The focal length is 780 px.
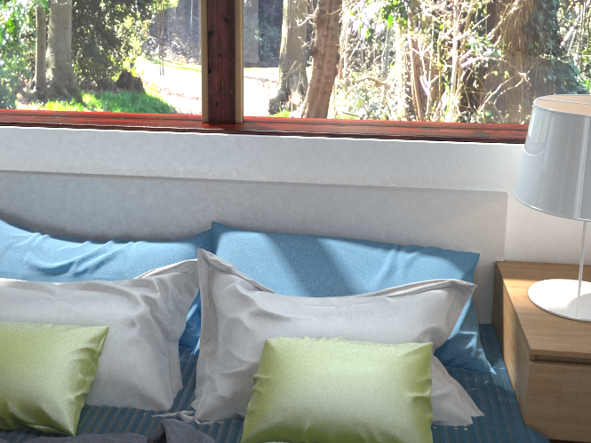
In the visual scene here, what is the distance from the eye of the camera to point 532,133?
2.19 metres

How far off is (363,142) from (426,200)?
281mm

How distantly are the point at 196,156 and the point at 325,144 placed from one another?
450 millimetres

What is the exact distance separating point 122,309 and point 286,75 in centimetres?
99

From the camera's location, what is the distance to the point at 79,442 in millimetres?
1768

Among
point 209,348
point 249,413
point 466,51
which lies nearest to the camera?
point 249,413

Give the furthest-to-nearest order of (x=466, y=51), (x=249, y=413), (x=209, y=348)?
(x=466, y=51), (x=209, y=348), (x=249, y=413)

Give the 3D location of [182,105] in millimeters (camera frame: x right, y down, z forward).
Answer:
(-408, -419, 2761)

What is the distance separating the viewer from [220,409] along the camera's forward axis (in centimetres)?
212

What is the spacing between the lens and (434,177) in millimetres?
2615

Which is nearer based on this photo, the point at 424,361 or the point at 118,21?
the point at 424,361

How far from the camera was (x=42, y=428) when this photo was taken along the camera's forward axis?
203 cm

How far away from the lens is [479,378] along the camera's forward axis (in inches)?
93.2

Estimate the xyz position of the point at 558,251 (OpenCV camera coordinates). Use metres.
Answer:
(0.87, 0.09, 2.66)

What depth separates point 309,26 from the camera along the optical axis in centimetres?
262

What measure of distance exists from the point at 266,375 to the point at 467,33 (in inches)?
52.0

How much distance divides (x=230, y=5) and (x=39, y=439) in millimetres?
1501

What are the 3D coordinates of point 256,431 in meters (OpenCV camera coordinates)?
(-0.10, 0.51, 1.99)

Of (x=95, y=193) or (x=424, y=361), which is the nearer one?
(x=424, y=361)

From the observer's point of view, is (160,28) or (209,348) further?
(160,28)

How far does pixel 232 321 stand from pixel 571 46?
1431 millimetres

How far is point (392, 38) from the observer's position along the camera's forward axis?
2611 millimetres

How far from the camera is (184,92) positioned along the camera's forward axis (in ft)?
9.01
